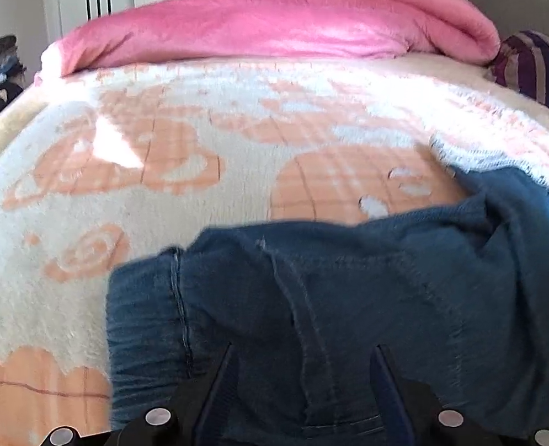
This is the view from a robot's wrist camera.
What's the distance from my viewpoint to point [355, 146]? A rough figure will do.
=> 37 cm
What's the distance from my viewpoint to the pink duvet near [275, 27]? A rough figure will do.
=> 75 cm
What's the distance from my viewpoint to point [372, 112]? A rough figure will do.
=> 47 cm
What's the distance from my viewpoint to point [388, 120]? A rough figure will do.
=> 45 cm
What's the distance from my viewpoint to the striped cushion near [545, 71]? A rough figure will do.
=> 81 cm
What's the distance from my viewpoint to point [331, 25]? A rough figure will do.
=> 79 cm
